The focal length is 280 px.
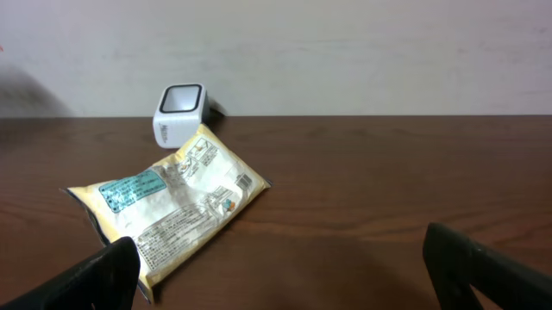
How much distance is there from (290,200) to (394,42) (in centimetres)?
35.3

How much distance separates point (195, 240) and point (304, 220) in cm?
12.8

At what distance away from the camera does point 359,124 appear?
55.6 cm

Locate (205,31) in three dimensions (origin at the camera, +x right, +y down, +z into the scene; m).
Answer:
(-0.130, -0.235, 0.534)

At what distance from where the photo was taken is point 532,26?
0.464 meters

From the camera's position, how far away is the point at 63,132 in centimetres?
60.7

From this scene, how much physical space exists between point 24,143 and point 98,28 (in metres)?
0.281

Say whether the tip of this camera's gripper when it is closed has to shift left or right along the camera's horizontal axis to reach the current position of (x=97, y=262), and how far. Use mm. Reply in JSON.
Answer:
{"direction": "left", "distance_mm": 46}

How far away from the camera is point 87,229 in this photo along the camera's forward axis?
13.55 inches

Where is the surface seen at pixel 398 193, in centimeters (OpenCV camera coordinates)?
(16.5, 5.2, 37.0)

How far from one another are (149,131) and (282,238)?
40.9cm

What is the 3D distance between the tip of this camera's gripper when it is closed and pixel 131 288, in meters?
0.045

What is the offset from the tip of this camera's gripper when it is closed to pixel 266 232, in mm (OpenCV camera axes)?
(-7, 56, 230)

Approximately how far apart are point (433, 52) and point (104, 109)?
0.719 metres

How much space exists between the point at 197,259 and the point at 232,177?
0.319ft

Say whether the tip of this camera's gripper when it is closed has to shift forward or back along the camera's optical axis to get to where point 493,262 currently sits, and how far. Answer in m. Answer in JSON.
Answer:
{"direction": "back", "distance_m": 0.029}

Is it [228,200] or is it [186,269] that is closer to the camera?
[186,269]

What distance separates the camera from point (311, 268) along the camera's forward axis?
0.920ft

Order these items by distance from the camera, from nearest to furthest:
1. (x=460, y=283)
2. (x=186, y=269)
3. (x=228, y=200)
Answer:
1. (x=460, y=283)
2. (x=186, y=269)
3. (x=228, y=200)

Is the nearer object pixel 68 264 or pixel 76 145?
pixel 68 264

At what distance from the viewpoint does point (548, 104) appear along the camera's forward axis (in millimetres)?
530

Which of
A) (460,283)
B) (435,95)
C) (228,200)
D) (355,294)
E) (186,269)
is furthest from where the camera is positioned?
(435,95)

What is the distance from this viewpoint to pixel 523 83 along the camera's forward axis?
515 mm

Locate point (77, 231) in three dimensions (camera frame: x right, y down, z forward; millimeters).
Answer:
(-243, 96, 343)

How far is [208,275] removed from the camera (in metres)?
0.281

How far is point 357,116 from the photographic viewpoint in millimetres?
589

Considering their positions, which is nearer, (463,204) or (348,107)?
(463,204)
